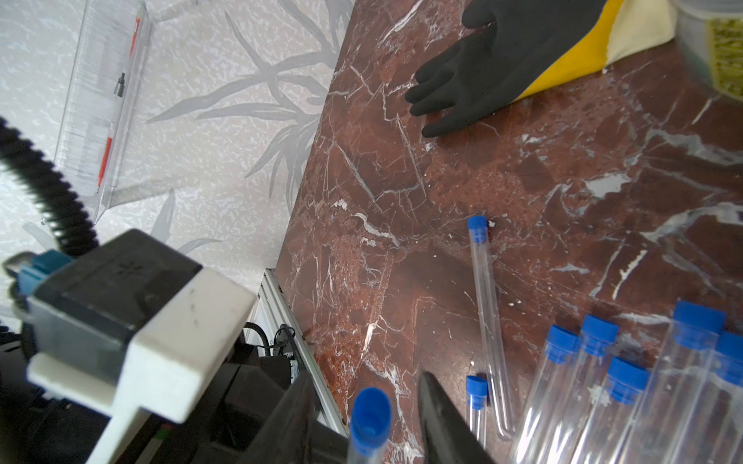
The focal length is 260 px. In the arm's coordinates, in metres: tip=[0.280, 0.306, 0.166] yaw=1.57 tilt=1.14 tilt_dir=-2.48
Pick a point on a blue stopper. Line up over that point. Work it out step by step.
Blue stopper: at (372, 410)
Going straight down, the gripper lands at: (375, 380)
Offset right in the picture ≈ -0.001 m
Offset up in the picture ≈ -0.009 m
Picture right, in the arm's axes = (cos(yaw), sin(yaw)) = (cos(1.57), sin(1.57)) = (0.001, 1.000)
Picture up, in the arm's axes = (-sin(yaw), cos(yaw)) = (-1.000, 0.001)
Move = offset right × picture right + offset up × picture up = -0.001 × (0.001, 1.000) + (-0.009) × (-1.000, 0.001) = (0.009, -0.001) m
Goal = tip + move = (0.280, 0.306) + (0.009, -0.001) = (0.289, 0.305) m
Length of the move = √(0.009² + (-0.001)²) = 0.009 m
Lined up to begin with (within 0.02 m)? 0.009 < 0.02, so yes
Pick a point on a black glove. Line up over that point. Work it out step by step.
Black glove: at (481, 74)
Going straight down, the gripper lands at: (375, 380)
Offset right in the picture ≈ 0.002 m
Offset up in the picture ≈ 0.229 m
Picture right, in the arm's axes = (cos(yaw), sin(yaw)) = (cos(1.57), sin(1.57)) = (0.001, 1.000)
Picture up, in the arm's axes = (-sin(yaw), cos(yaw)) = (-1.000, 0.001)
Move = offset right × picture right + offset up × picture up = 0.002 × (0.001, 1.000) + 0.229 × (-1.000, 0.001) = (-0.229, 0.002) m
Goal = tip + move = (0.280, 0.306) + (-0.229, 0.002) = (0.051, 0.308) m
Length of the move = √((-0.229)² + 0.002²) = 0.229 m
Lined up to begin with (within 0.02 m)? 0.229 ≥ 0.02, so no
